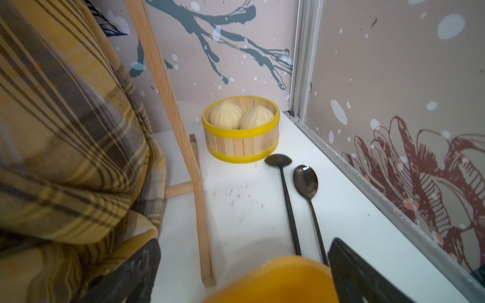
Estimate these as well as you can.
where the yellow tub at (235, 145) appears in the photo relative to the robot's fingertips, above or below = Above
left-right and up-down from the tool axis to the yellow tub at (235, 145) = Left 1.7 cm / down 4.3 cm
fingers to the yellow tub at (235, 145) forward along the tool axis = 21.5 cm
